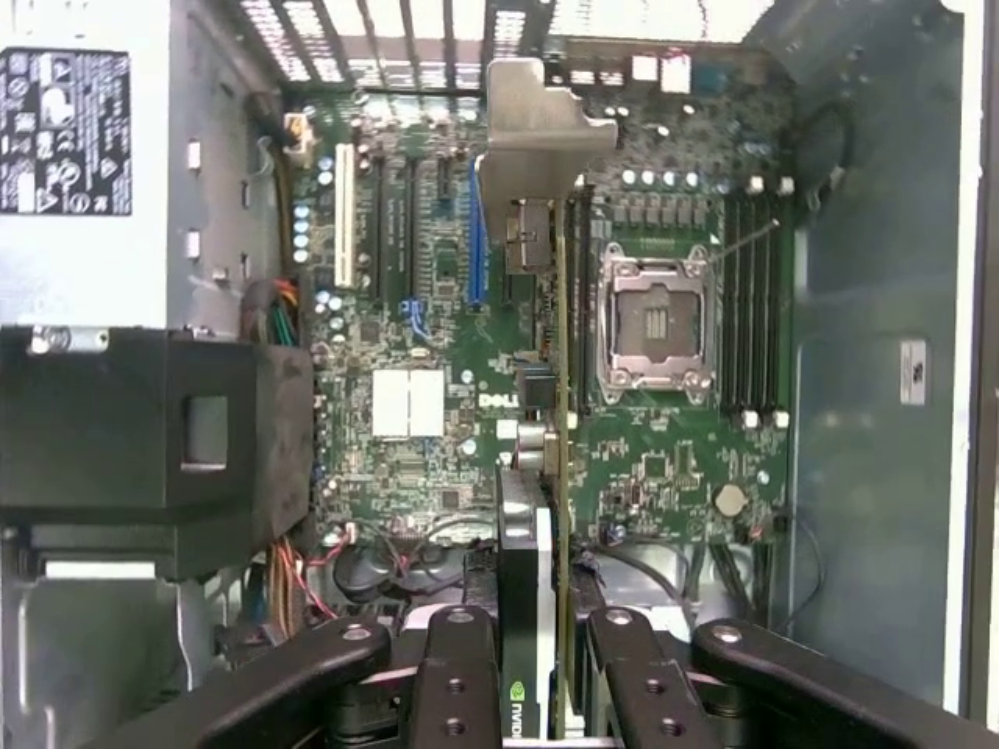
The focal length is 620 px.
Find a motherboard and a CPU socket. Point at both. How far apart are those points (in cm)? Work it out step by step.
Motherboard: pixel (425, 331), depth ≈ 38.8 cm
CPU socket: pixel (657, 303), depth ≈ 39.4 cm
Gap in the image plane ≈ 15.0 cm
Depth gap = 39.4 − 38.8 = 0.6 cm
Straight-line distance = √(gap in the image plane² + depth gap²) = √(15.0² + 0.6²) = 15.0 cm
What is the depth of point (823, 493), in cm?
36.5
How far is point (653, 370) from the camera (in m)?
0.393
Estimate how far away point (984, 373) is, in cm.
25.2
